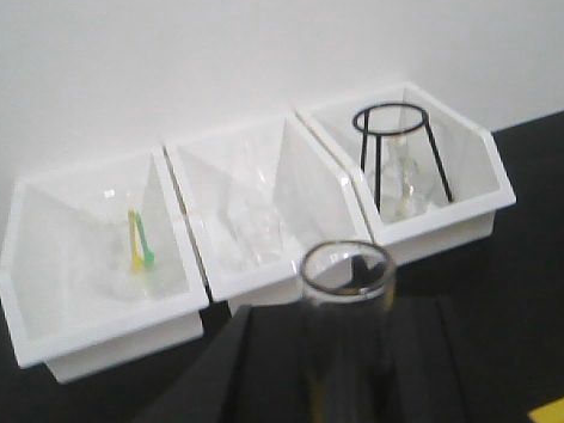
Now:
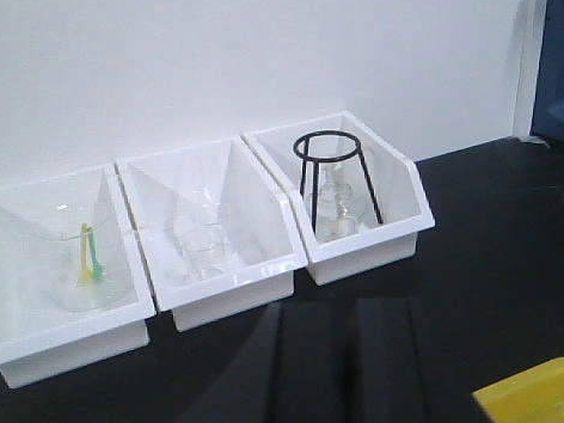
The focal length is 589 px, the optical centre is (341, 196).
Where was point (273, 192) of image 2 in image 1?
[332, 171]
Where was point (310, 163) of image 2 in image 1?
[371, 138]
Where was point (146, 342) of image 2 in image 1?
[200, 334]
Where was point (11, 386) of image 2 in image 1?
[60, 381]
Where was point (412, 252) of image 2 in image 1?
[489, 232]
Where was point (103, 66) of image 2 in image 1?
[146, 40]
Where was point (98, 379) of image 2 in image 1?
[151, 375]
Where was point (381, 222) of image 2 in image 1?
[452, 200]
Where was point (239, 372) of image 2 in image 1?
on the gripper
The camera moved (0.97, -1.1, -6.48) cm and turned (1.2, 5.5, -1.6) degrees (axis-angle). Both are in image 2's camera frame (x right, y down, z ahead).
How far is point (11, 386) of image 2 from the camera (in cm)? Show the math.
In image 1: (60, 381)
Lens distortion: small
Corrected for the turn = (60, 381) rotated by (-1.2, -5.5, 1.6) degrees = (-21, 396)
Disparity in x = -21 − 11 = -32 px
Pixels from centre = -21 − 341 = -362 px
Depth = (focal length × move right − pixels from centre × move ahead) / disparity = (589 × 0.97 − (-362) × (-6.48)) / (-32) = (571.33 − 2345.76) / (-32) = -1774.43 / (-32) = 55.5 cm
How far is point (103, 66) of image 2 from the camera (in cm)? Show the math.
In image 1: (146, 40)
Lens distortion: small
Corrected for the turn = (146, 40) rotated by (-1.2, -5.5, 1.6) degrees = (87, 41)
Disparity in y = 41 − 66 = -25 px
Pixels from centre = 41 − 196 = -155 px
Depth = (focal length × move down − pixels from centre × move ahead) / disparity = (589 × (-1.1) − (-155) × (-6.48)) / (-25) = (-647.9 − 1004.4) / (-25) = -1652.3 / (-25) = 66.1 cm
